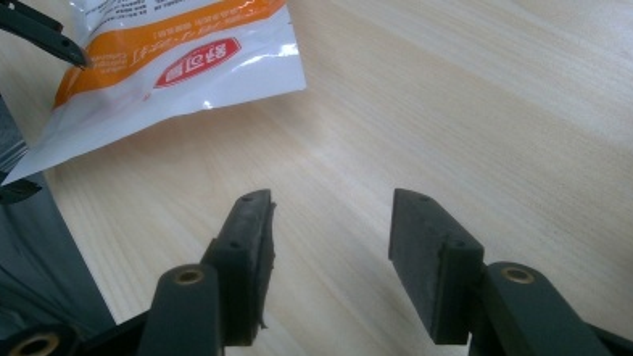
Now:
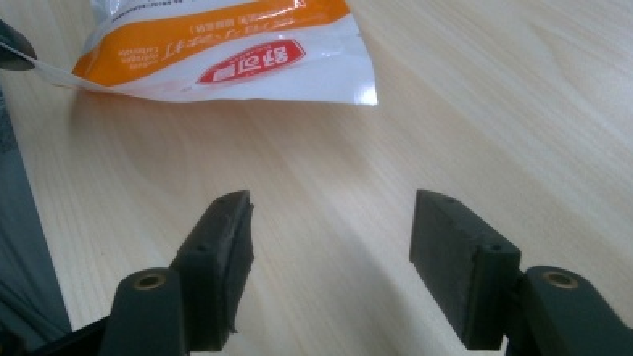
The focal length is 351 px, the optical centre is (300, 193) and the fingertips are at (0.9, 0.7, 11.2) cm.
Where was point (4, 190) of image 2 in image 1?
[22, 206]
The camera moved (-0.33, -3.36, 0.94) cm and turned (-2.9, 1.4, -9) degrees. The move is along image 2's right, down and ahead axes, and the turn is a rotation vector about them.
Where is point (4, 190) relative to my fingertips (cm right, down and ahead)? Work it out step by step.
In image 1: (22, 206)
Lens distortion: small
Corrected for the turn = (22, 206) rotated by (2.9, -1.4, 9) degrees = (10, 143)
Parallax in y = 143 - 190 = -47 px
Pixels from centre = 143 - 193 = -50 px
Depth = (focal length * move down - pixels from centre * move ahead) / parallax = (351 * (-3.36) - (-50) * 0.94) / (-47) = (-1179.36 - (-47)) / (-47) = -1132.36 / (-47) = 24.1 cm
Right of the camera: about -20.6 cm
Down from the camera: about -0.2 cm
Offset = (right, down, depth) - fingertips = (-20.6, -0.2, 24.1) - (0.9, 0.7, 11.2) = (-21.5, -0.9, 12.9) cm
Would the fingertips close on that exact spot? no
